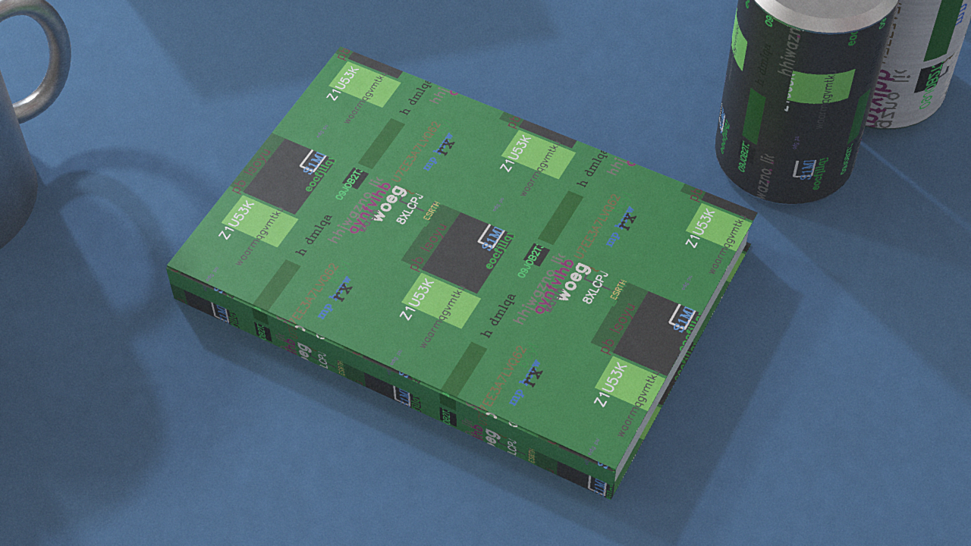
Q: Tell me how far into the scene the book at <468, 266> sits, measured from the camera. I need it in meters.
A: 0.736 meters
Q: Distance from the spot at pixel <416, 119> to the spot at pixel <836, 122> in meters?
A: 0.192 meters
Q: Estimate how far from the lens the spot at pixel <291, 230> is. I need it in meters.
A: 0.747 meters
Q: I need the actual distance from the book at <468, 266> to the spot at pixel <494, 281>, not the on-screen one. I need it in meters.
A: 0.014 meters
